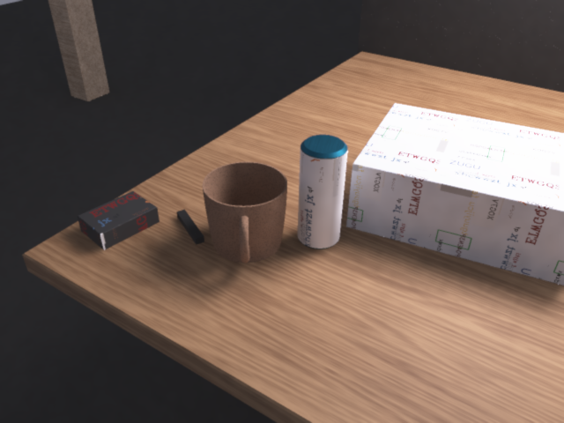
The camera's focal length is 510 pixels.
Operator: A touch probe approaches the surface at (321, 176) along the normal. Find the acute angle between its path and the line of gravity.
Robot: 90 degrees
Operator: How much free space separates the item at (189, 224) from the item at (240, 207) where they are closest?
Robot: 0.4 inches
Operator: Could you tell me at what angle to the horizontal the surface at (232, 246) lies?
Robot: 84 degrees
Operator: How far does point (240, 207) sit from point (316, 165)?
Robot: 3.8 inches
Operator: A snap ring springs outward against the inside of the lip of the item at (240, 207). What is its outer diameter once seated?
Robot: 3.7 inches
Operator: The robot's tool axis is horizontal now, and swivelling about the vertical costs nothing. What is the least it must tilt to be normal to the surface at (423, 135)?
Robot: 90 degrees
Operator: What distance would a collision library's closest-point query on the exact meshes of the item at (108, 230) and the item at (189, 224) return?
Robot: 1.0 inches
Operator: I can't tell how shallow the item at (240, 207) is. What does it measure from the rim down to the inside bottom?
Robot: 3.0 inches
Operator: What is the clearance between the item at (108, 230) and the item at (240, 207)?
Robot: 3.0 inches
